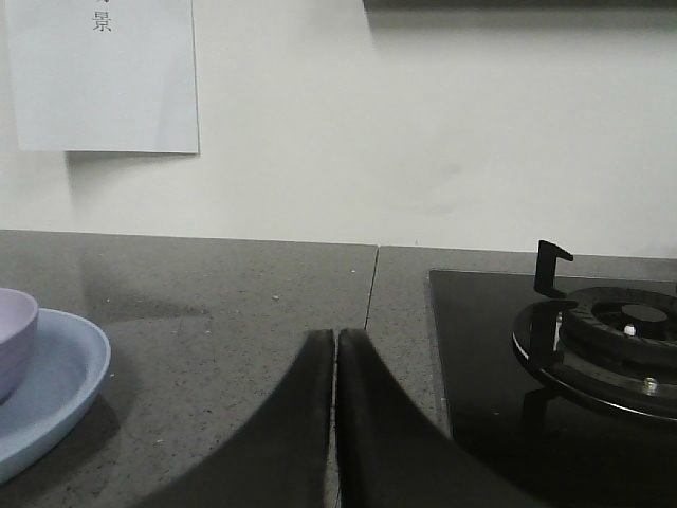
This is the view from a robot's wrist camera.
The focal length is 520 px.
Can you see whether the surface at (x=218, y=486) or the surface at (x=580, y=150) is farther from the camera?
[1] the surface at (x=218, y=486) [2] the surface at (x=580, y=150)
2

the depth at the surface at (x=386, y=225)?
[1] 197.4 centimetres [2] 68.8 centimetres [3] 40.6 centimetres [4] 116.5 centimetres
2

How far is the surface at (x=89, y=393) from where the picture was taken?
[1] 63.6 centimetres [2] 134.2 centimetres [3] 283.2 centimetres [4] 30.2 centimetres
4

